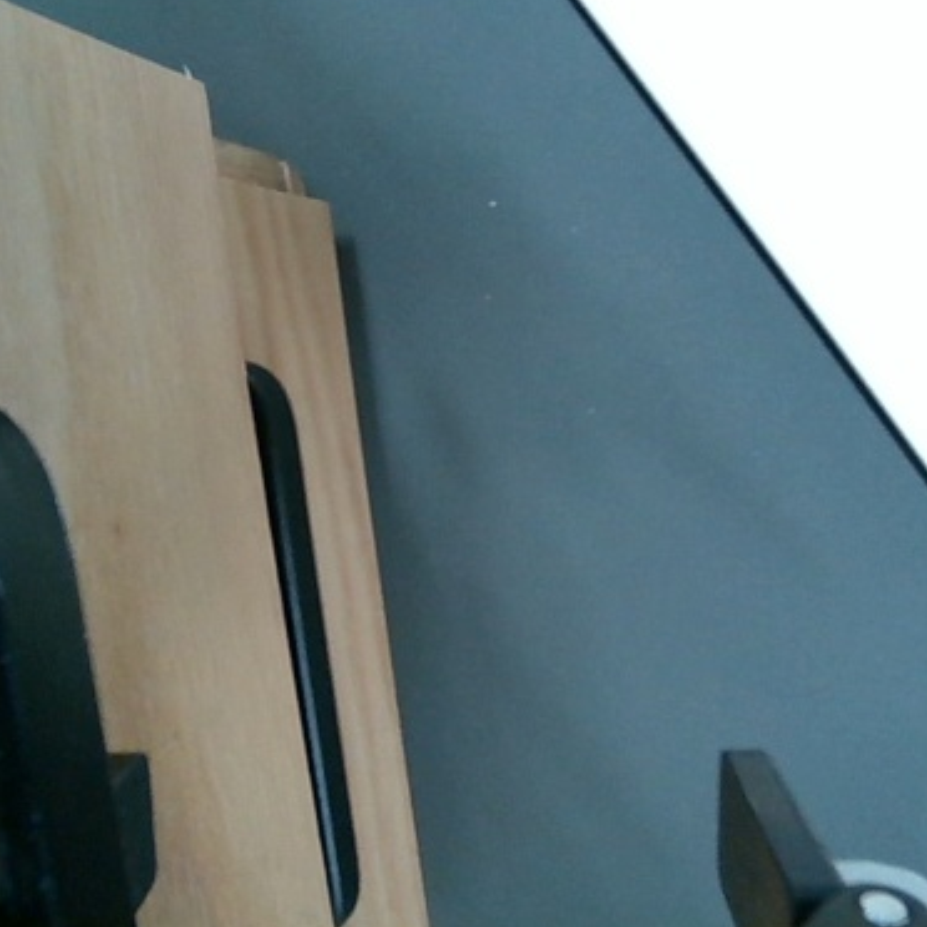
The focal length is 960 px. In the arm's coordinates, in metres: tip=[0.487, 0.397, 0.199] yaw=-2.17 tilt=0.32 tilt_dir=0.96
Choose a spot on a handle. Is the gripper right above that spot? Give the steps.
Handle: pixel (272, 412)
Where the gripper would land: (646, 509)
Gap right in the picture ≈ -0.082 m
Gap up in the picture ≈ 0.047 m
Picture right, in the arm's axes = (cos(yaw), sin(yaw)) = (cos(-2.17), sin(-2.17)) = (-0.564, -0.826)
Picture up, in the arm's axes = (-sin(yaw), cos(yaw)) = (0.826, -0.564)
Move = gap right × picture right + gap up × picture up = -0.082 × (-0.564, -0.826) + 0.047 × (0.826, -0.564) = (0.085, 0.041) m
Goal = tip + move = (0.487, 0.397) + (0.085, 0.041) = (0.572, 0.438) m
Distance to move = √(0.085² + 0.041²) = 0.094 m
Lined up (within 0.02 m)? 0.094 ≥ 0.02, so no
